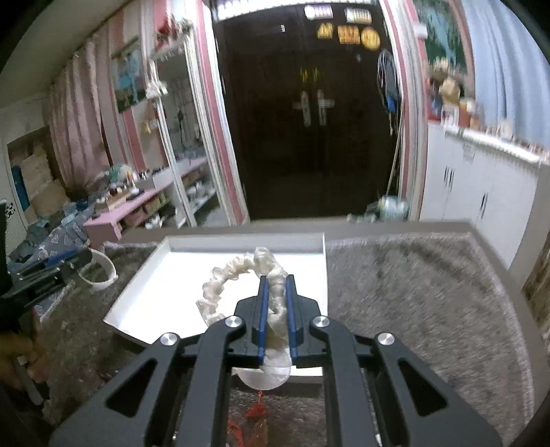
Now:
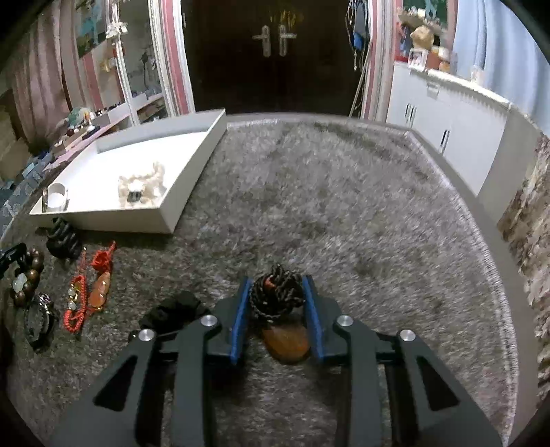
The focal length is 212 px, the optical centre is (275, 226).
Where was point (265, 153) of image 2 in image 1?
[372, 290]
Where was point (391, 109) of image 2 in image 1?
[429, 174]
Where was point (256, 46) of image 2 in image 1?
[295, 115]
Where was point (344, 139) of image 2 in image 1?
[426, 261]
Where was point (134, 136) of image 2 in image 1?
[214, 244]
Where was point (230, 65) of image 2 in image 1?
[272, 136]
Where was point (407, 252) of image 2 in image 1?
[474, 365]
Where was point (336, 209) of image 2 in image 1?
[434, 345]
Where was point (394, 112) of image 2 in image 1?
[432, 176]
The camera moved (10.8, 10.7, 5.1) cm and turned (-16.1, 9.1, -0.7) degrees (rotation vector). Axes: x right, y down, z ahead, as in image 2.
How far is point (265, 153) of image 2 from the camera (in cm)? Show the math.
In image 1: (372, 290)
Lens distortion: too large to triangulate
Estimated depth ~ 26.5 cm
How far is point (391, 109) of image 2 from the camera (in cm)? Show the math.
In image 1: (429, 174)
Lens distortion: too large to triangulate
Estimated depth ~ 114.7 cm
